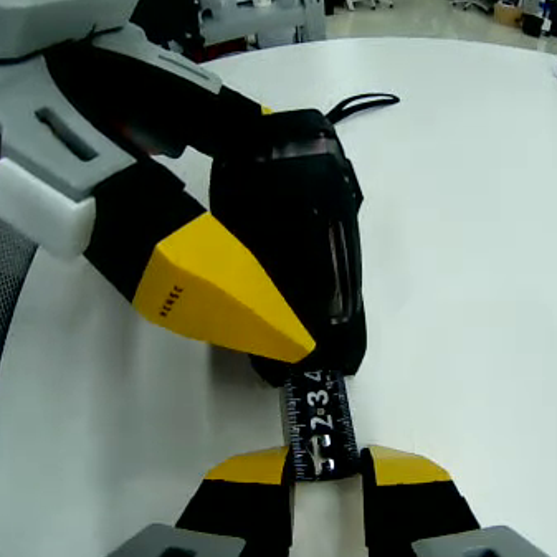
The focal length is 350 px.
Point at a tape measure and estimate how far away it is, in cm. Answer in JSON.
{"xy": [324, 448], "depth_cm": 11.1}
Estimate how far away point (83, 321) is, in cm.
17.0
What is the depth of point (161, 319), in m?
0.09
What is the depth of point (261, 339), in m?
0.09
